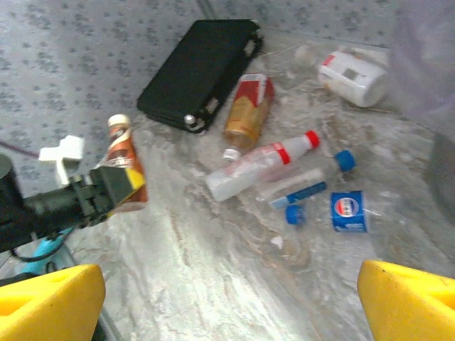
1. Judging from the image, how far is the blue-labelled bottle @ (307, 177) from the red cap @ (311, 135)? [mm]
90 mm
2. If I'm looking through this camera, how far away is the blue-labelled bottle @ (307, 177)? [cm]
42.0 cm
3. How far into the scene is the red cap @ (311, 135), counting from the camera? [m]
0.471 m
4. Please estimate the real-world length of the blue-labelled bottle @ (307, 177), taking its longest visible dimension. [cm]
15.9 cm
